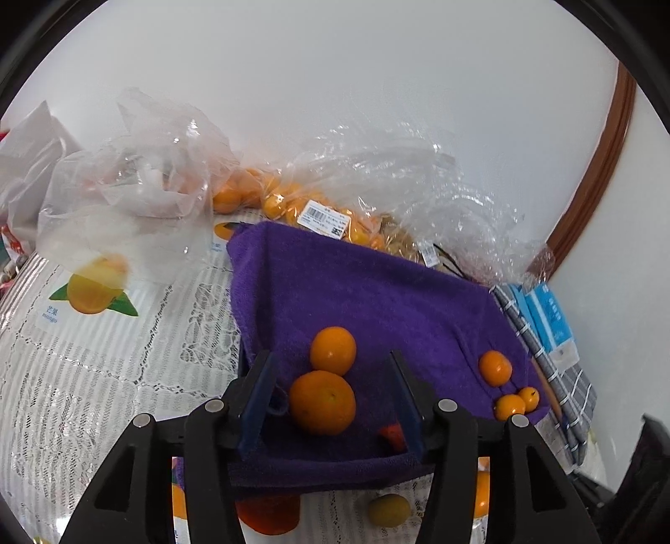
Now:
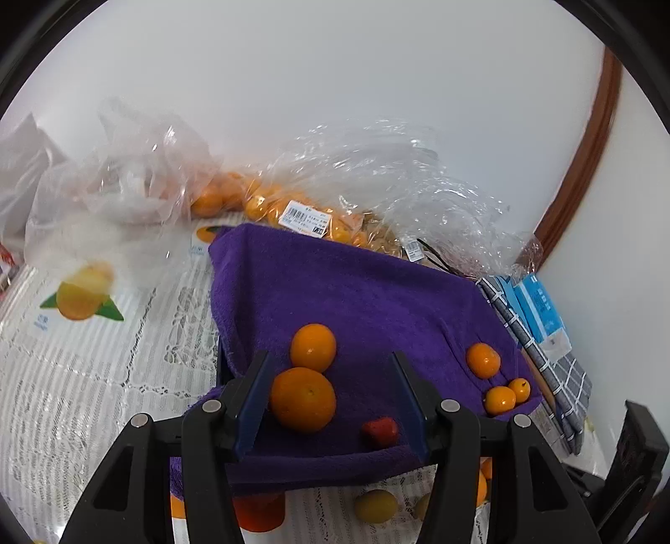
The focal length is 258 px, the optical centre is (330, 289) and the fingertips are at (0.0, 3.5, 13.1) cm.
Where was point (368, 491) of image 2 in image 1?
[381, 495]
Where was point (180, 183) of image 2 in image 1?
[203, 177]
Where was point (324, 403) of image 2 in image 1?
[345, 407]
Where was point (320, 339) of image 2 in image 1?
[340, 342]
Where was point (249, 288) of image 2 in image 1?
[269, 288]
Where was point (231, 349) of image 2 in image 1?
[252, 350]
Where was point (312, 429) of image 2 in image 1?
[331, 434]
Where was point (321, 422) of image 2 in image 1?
[341, 426]
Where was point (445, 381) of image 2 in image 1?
[458, 387]
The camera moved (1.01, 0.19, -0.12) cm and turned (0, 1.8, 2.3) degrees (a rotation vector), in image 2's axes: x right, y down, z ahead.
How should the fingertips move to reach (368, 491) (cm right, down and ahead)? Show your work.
Same point in image 1: (381, 495)
Lens distortion: too large to triangulate
Depth ≈ 11.9 cm
Right of the camera ≈ 2.3 cm
Down from the camera ≈ 12.2 cm
From the fingertips = (right, down, depth) - fingertips = (2.3, 12.2, 11.9) - (0.0, 3.5, 13.1) = (2.3, 8.7, -1.2) cm
Between the fingers? no
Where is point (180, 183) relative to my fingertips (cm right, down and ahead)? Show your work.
Same point in image 1: (203, 177)
Lens distortion: too large to triangulate
Depth ≈ 14.8 cm
Right of the camera ≈ -10.5 cm
Down from the camera ≈ -7.5 cm
From the fingertips = (right, down, depth) - fingertips = (-10.5, -7.5, 14.8) - (0.0, 3.5, 13.1) = (-10.5, -11.0, 1.7) cm
Between the fingers? no
